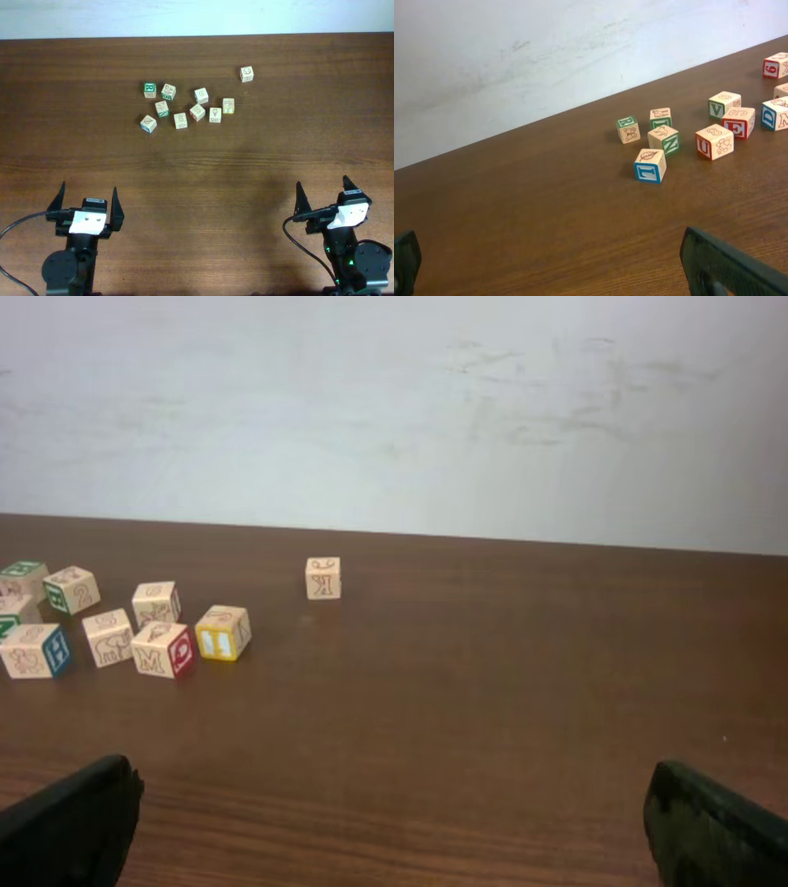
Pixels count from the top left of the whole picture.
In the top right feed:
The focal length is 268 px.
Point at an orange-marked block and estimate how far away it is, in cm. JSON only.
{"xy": [715, 142], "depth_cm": 32.4}
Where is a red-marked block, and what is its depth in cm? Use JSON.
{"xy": [738, 122], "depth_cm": 34.2}
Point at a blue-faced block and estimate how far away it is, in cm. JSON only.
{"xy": [650, 165], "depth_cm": 32.9}
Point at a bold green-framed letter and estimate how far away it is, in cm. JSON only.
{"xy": [627, 121], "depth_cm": 42.7}
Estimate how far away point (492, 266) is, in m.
0.320
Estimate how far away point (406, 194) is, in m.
0.552
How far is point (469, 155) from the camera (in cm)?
60.4
